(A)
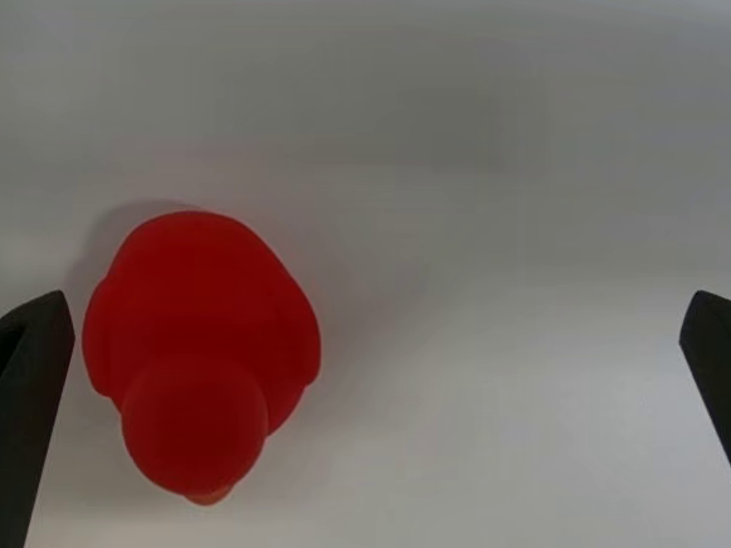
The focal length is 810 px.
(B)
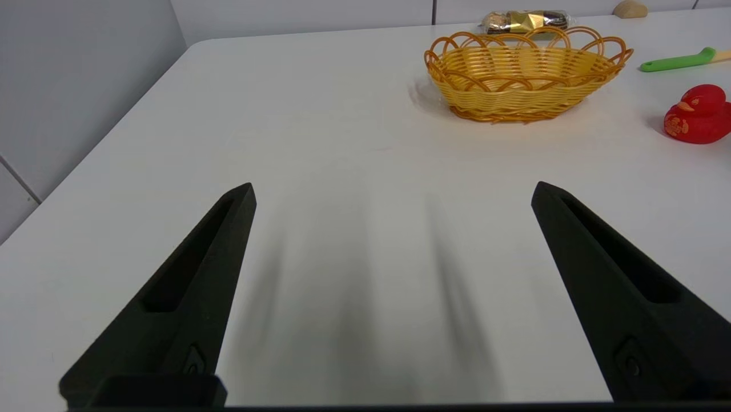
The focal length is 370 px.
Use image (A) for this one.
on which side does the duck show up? left
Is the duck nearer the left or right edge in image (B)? right
